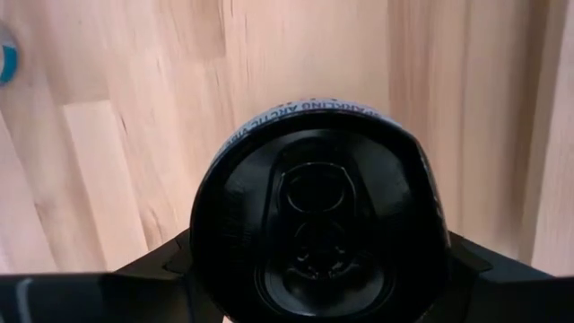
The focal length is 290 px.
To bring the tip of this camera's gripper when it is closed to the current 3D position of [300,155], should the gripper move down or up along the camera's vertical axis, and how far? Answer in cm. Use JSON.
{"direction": "up", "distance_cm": 2.0}

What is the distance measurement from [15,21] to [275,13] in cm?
18.6

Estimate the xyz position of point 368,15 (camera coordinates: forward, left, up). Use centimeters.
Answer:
(19.0, -5.4, 9.7)

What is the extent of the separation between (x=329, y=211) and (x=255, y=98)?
0.16m

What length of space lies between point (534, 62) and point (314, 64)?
0.14 m

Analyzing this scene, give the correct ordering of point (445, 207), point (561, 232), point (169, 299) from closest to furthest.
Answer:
point (169, 299)
point (561, 232)
point (445, 207)

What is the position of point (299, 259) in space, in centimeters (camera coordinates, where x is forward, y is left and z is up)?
(6.7, -0.3, -2.2)

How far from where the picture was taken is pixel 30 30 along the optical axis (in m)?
0.21

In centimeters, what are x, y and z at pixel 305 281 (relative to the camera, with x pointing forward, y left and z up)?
(6.7, -0.5, -2.7)

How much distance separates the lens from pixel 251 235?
67 millimetres

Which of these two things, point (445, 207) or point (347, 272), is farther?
point (445, 207)

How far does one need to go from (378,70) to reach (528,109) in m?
0.10

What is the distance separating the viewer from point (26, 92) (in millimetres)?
219

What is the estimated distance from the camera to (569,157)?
161 millimetres

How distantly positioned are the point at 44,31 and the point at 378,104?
0.799 feet

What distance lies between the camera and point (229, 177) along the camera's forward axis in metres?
0.07

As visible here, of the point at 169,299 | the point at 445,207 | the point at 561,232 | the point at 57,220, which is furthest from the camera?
the point at 57,220

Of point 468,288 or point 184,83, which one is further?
point 184,83

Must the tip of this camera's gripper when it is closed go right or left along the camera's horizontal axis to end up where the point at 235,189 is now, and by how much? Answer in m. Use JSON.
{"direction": "left", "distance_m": 0.022}

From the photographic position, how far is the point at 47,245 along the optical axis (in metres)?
0.25

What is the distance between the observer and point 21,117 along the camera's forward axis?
224 millimetres

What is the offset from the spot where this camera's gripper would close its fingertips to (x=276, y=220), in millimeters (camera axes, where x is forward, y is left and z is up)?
(-43, 13, 6)

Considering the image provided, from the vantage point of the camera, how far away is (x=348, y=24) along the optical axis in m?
0.19

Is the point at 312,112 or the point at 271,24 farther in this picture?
the point at 271,24

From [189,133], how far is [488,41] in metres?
0.21

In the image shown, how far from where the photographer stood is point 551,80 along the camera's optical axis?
0.512ft

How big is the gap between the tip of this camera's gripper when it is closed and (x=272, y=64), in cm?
12.9
